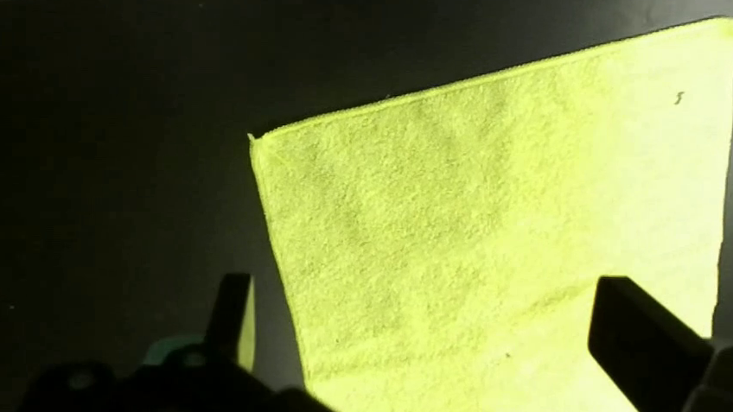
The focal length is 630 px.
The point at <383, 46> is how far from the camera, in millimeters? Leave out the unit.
406
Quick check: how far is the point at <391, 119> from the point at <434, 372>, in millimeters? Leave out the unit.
208
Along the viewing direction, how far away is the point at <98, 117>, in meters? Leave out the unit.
0.414
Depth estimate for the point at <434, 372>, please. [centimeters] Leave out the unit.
50.6
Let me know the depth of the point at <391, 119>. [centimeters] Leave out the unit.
42.7
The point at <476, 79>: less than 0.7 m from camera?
yep
